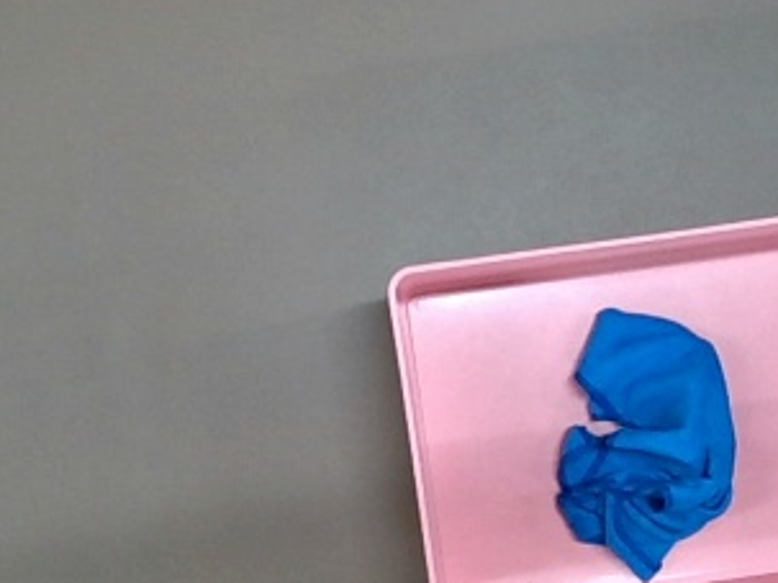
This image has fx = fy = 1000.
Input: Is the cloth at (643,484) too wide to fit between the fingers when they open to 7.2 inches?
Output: Nope
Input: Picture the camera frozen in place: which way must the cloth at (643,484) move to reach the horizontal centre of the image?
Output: left
